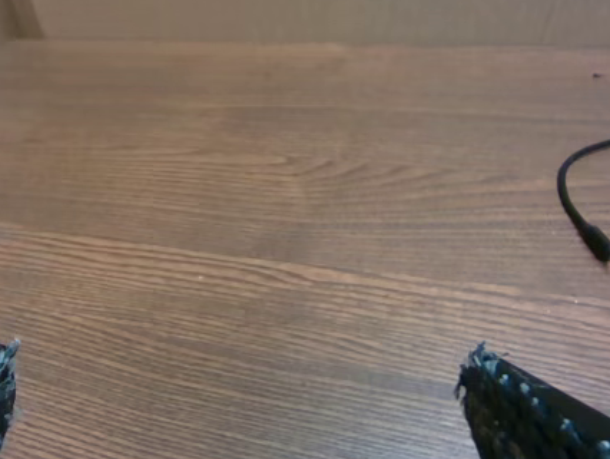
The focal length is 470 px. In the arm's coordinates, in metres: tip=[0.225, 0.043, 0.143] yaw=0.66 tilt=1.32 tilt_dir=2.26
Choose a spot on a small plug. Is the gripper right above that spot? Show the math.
Small plug: at (603, 248)
Going straight down, the gripper lands: below the image
Error right in the image ~ 0.217 m
Error up in the image ~ 0.158 m
Image right, in the arm's axes = (cos(yaw), sin(yaw)) = (cos(0.66), sin(0.66)) = (0.790, 0.613)
Image up, in the arm's axes = (-sin(yaw), cos(yaw)) = (-0.613, 0.790)
Move = error right * image right + error up * image up = 0.217 * (0.790, 0.613) + 0.158 * (-0.613, 0.790) = (0.075, 0.258) m
New position = tip + move = (0.225, 0.043) + (0.075, 0.258) = (0.300, 0.301) m
Length of the move = sqrt(0.075**2 + 0.258**2) = 0.269 m
Lined up (within 0.02 m)? 0.269 >= 0.02, so no
